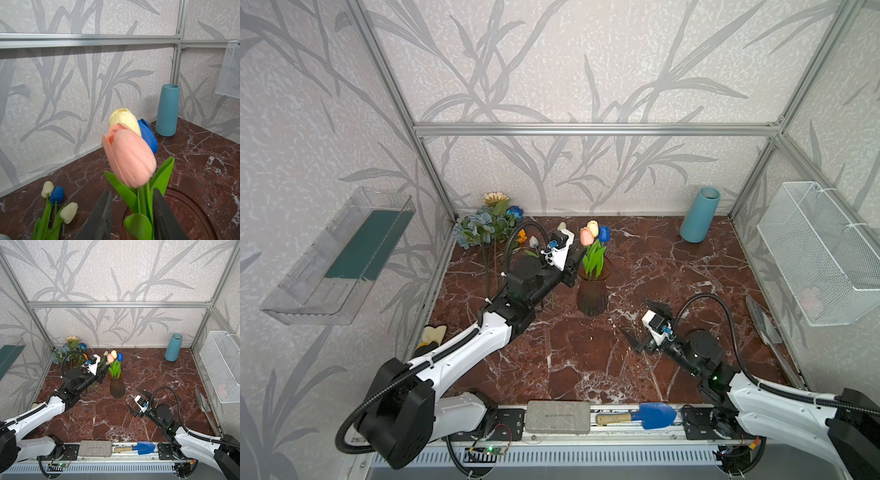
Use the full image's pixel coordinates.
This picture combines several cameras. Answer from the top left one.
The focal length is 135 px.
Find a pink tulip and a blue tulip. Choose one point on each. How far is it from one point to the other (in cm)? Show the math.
Pink tulip: at (129, 158), depth ≈ 9.4 cm
Blue tulip: at (148, 134), depth ≈ 15.6 cm
Offset across the image ≈ 2.2 cm
Depth offset = 15.6 - 9.4 = 6.2 cm
Straight-line distance = √(offset across the image² + depth offset²) = √(2.2² + 6.2²) = 6.6 cm
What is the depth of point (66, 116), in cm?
49.3
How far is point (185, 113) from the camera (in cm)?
82.4
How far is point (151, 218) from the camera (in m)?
0.116
